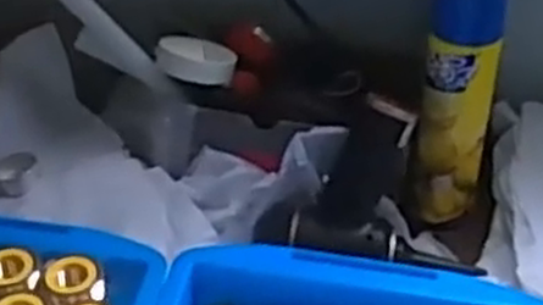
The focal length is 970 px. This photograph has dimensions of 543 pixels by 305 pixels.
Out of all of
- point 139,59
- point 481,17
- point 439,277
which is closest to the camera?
point 439,277

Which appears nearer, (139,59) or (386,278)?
(386,278)

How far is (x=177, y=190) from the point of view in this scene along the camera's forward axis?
75.9 cm

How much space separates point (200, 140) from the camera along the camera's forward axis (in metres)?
0.776

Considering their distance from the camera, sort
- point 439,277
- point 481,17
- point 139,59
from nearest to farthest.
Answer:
1. point 439,277
2. point 481,17
3. point 139,59

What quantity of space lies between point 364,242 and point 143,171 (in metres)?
0.186

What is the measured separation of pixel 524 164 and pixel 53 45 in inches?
15.88

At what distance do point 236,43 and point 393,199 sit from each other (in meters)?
0.205

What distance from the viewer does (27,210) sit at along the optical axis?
2.503 feet

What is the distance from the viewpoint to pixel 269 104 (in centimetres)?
76.5

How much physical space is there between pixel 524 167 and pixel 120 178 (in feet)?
1.060

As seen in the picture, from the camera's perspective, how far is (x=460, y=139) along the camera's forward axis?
0.754 metres

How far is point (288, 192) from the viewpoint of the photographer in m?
0.752

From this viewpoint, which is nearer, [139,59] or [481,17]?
[481,17]

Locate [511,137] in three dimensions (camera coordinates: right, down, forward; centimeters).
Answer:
(20.0, -1.3, 82.1)

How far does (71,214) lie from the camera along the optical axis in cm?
75.7

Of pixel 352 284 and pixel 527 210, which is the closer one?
pixel 352 284

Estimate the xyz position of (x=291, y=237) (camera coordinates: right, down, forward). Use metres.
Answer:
(0.014, 0.063, 0.727)

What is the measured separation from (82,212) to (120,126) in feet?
0.295

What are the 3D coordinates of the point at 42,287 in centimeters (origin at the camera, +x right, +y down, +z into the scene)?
(-14.7, 8.7, 61.9)

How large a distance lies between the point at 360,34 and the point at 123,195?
0.761ft

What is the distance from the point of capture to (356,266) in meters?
0.638

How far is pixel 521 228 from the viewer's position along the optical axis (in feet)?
2.418
